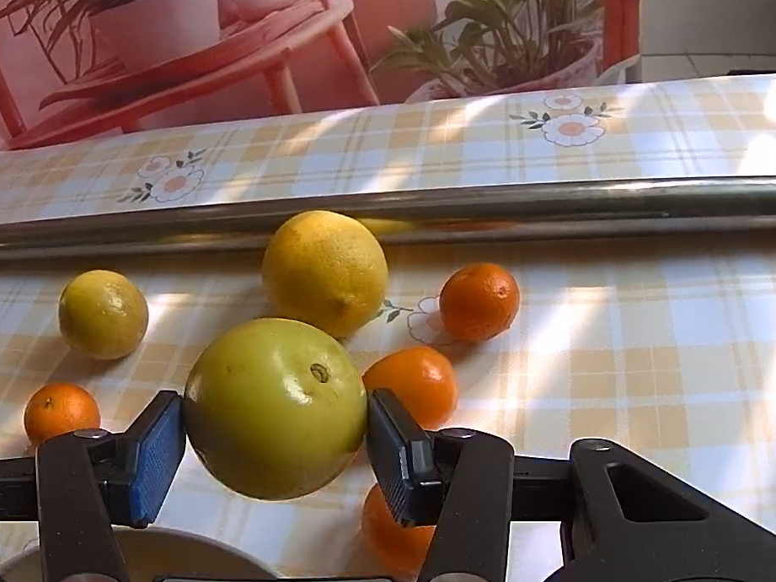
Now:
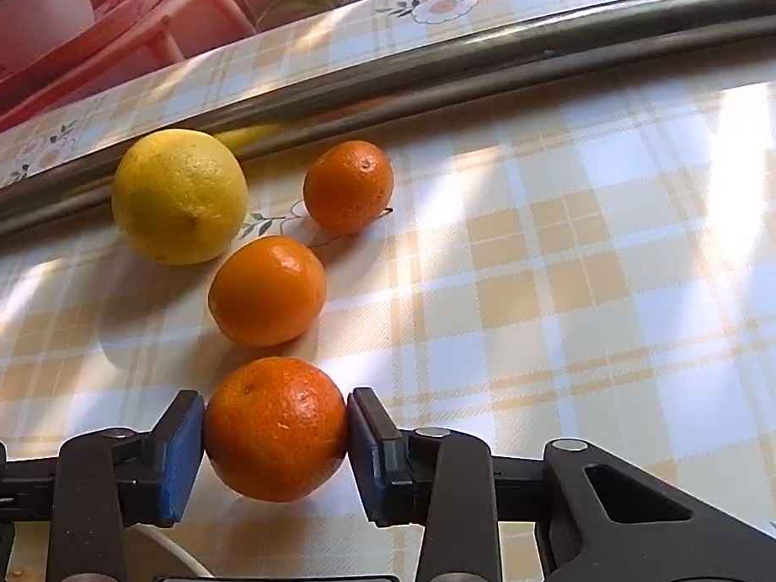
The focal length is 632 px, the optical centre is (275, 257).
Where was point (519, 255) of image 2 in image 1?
[609, 392]
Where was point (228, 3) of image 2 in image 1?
[347, 47]
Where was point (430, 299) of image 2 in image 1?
[531, 416]
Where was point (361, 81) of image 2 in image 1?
[502, 203]
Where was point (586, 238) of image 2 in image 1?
[664, 389]
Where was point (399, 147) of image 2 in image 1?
[520, 267]
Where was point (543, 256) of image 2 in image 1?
[627, 398]
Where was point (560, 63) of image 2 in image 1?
[672, 224]
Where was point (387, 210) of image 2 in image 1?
[507, 328]
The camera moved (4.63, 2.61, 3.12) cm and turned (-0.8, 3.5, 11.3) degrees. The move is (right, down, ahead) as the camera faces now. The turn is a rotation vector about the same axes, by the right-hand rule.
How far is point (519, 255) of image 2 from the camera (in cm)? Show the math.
Match in image 1: (609, 392)
Lens distortion: too large to triangulate
Depth ≈ 20.2 cm
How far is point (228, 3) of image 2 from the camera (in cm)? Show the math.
Match in image 1: (347, 47)
Lens distortion: too large to triangulate
Depth ≈ 70.5 cm
